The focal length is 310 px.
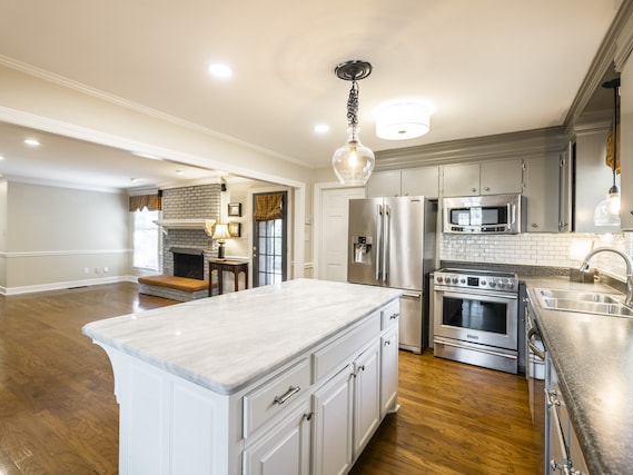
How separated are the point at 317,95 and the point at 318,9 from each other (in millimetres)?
928

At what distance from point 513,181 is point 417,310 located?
1.76 meters

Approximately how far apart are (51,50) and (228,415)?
237 cm

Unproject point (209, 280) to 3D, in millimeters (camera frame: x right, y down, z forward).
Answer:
(-2065, 835, 5924)

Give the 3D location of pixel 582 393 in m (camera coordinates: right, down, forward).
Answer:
(0.77, 0.45, 0.91)

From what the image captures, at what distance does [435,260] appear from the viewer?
407cm

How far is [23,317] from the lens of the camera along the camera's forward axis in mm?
4672

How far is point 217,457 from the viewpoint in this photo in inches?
39.4

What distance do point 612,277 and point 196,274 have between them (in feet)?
21.8

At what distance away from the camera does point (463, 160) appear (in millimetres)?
3660

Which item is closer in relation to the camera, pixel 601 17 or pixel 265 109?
pixel 601 17

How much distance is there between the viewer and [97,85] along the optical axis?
2.29 metres

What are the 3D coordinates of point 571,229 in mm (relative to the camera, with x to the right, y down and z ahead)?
(2245, -70, 2790)

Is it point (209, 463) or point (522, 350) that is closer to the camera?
point (209, 463)

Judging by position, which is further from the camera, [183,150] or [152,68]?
[183,150]

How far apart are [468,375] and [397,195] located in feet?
7.11

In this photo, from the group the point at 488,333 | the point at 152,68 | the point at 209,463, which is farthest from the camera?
the point at 488,333

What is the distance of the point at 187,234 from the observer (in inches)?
268

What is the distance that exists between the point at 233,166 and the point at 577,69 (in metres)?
3.13

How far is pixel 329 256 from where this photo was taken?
4.89 m

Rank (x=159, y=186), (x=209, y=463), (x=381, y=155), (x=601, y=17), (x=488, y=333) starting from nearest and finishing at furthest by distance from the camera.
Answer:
(x=209, y=463) < (x=601, y=17) < (x=488, y=333) < (x=381, y=155) < (x=159, y=186)

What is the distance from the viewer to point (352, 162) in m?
2.04

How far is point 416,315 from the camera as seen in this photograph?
3.65 metres
